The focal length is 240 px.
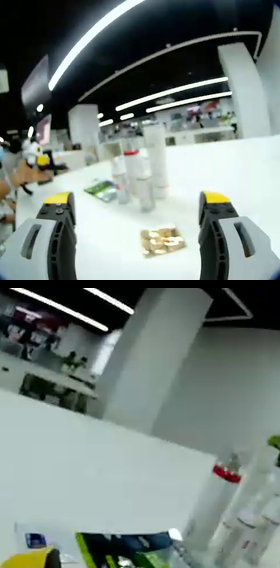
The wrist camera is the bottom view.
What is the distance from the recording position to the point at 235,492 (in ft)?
1.020

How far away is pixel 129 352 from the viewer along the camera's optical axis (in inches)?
107.84

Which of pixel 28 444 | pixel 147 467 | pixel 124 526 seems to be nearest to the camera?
pixel 124 526

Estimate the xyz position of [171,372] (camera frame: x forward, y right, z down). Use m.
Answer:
(3.008, 0.383, -0.703)

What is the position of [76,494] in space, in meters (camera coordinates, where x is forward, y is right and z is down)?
(0.361, -0.102, 0.101)

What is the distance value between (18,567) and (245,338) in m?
3.749

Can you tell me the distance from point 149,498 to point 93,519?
164 mm

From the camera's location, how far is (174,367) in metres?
3.010

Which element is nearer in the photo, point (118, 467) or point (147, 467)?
point (118, 467)

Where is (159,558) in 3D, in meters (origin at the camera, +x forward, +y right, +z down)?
(0.269, 0.019, 0.161)

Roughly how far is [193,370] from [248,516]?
3863mm

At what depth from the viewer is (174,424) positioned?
12.579ft

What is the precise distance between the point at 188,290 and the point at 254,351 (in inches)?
48.88

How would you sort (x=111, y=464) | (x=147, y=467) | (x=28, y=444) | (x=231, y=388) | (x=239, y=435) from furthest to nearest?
(x=231, y=388) → (x=239, y=435) → (x=147, y=467) → (x=111, y=464) → (x=28, y=444)

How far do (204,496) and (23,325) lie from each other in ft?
16.740

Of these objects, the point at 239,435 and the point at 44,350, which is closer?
the point at 239,435

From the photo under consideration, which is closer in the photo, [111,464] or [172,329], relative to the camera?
[111,464]

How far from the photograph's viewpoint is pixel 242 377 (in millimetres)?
3010

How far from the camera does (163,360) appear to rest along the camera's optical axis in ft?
9.537

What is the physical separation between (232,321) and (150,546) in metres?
3.952

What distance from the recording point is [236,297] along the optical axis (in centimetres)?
264.4

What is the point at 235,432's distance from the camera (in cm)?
288.3

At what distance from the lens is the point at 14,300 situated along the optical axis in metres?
4.270
